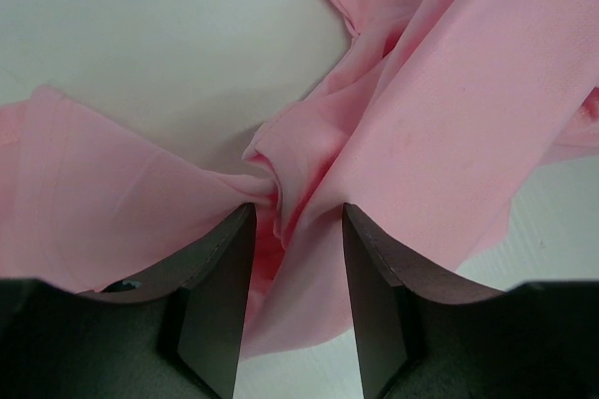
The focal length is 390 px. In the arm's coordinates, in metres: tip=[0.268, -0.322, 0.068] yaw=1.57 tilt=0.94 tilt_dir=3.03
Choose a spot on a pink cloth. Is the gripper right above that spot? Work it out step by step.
Pink cloth: at (473, 78)
Where the gripper would land: (294, 211)
Gap right in the picture ≈ 0.074 m
Gap up in the picture ≈ 0.055 m
Picture right, in the arm's axes = (cos(yaw), sin(yaw)) = (cos(1.57), sin(1.57)) = (0.001, 1.000)
Picture up, in the arm's axes = (-sin(yaw), cos(yaw)) = (-1.000, 0.001)
Move = gap right * picture right + gap up * picture up = 0.074 * (0.001, 1.000) + 0.055 * (-1.000, 0.001) = (-0.055, 0.074) m
Goal = tip + move = (0.268, -0.322) + (-0.055, 0.074) = (0.213, -0.248) m
Length of the move = sqrt((-0.055)^2 + 0.074^2) = 0.092 m
Lined up (within 0.02 m)? 0.092 >= 0.02, so no
